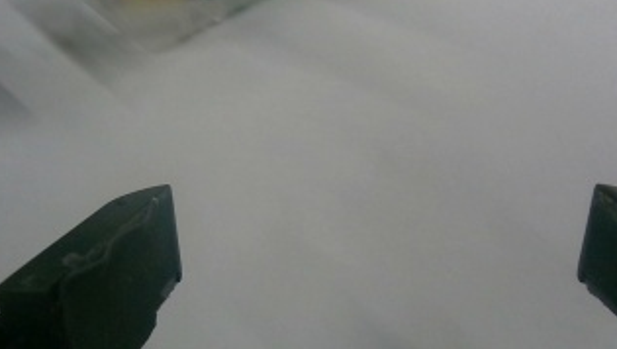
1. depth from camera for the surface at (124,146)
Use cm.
It's about 24.1 cm away.
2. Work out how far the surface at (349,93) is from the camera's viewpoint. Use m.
That's 0.249 m.
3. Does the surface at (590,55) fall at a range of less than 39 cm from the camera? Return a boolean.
true
